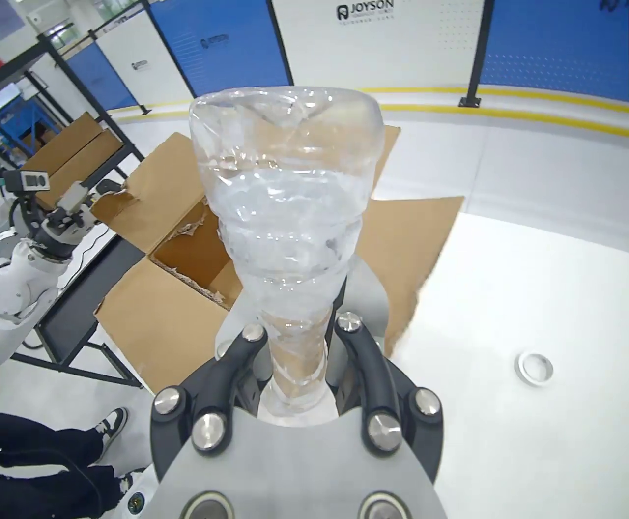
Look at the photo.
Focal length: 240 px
- Looking at this photo, is point (359,328) or point (177,417) farther from where the picture was taken?
- point (359,328)
- For the bottle at (284,221) and point (212,303), which is farther from the camera?
- point (212,303)
- Estimate the depth separation of point (530,487) relative to point (360,397). (Unit: centimetres)
- ~18.1 centimeters
- What's the range from the camera to point (470,450) (centimetres)?
- ~28.8 centimeters
- distance from camera to point (473,463) (centimetres)?
- ~28.0 centimeters
- Estimate the distance that separates point (359,328) and point (212,303). (Unit: centimetres)
- ~26.9 centimeters
